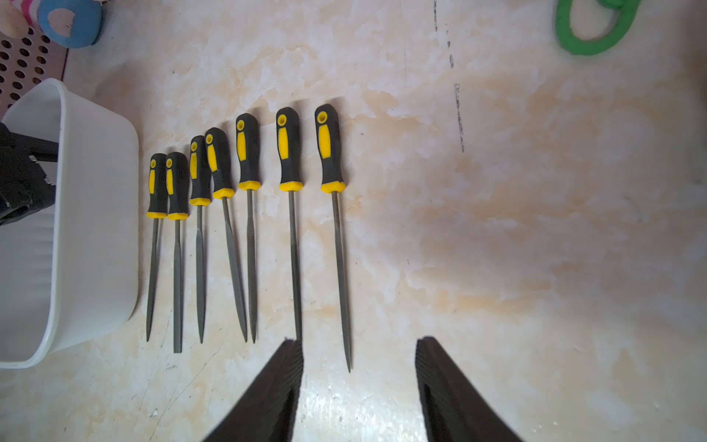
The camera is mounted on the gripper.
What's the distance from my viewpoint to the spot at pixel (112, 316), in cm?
Around 23.7 centimeters.

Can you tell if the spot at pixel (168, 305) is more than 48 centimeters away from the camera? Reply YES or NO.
NO

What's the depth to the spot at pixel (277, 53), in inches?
I'd estimate 8.7 inches.

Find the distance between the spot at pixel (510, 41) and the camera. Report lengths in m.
It's about 0.151 meters away.

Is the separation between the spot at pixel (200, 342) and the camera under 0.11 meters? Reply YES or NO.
NO

